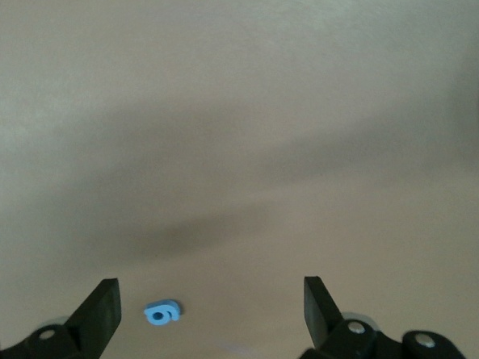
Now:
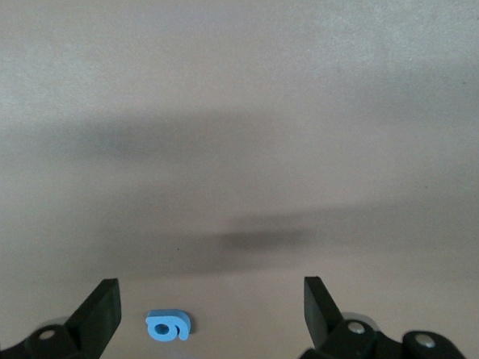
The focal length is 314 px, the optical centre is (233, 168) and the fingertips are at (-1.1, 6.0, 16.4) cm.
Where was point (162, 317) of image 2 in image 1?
[158, 307]
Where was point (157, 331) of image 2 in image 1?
[154, 318]
